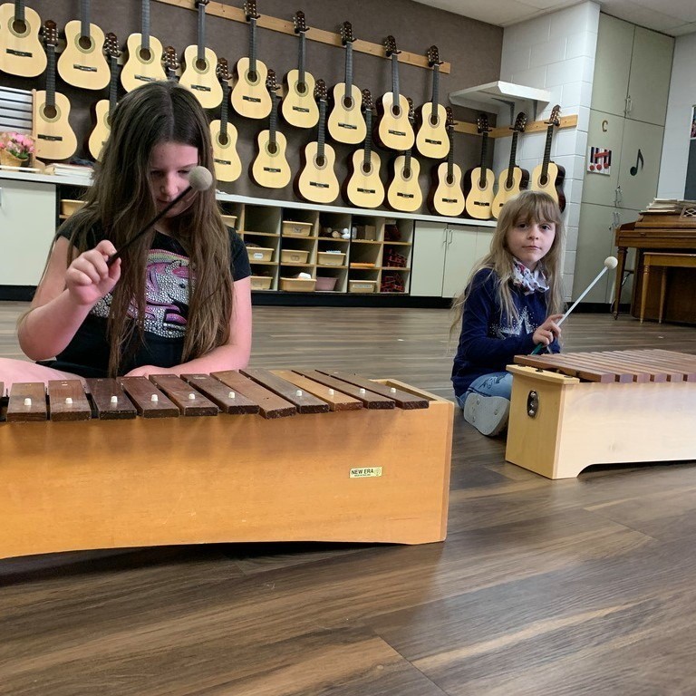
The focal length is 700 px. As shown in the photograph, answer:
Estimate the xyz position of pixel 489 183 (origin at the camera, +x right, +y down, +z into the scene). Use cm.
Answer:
(144, -167, 711)

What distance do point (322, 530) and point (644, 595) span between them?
0.57 metres

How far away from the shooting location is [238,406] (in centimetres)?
115

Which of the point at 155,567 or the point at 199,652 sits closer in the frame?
the point at 199,652

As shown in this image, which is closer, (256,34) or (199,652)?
(199,652)

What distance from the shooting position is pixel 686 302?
6605 mm

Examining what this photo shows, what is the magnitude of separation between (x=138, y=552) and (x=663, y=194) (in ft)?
24.9

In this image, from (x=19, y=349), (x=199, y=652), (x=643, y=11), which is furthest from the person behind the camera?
(x=643, y=11)

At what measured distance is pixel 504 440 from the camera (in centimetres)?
221

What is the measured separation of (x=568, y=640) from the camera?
1050mm

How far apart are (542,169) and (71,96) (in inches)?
170

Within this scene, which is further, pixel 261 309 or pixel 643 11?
pixel 643 11

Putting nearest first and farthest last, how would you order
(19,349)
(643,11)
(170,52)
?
(19,349), (170,52), (643,11)

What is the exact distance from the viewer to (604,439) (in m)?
1.90

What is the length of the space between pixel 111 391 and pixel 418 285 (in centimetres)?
559

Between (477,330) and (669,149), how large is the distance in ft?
20.6

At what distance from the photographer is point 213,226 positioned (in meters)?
1.59

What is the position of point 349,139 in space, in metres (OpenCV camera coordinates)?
(0.01, -1.87, 6.28)

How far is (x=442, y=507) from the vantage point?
54.9 inches

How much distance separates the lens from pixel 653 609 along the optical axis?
116cm

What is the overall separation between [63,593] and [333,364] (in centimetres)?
203

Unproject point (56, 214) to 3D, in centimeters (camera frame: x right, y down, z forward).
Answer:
(-202, -93, 487)

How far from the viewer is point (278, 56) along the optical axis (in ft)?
20.2
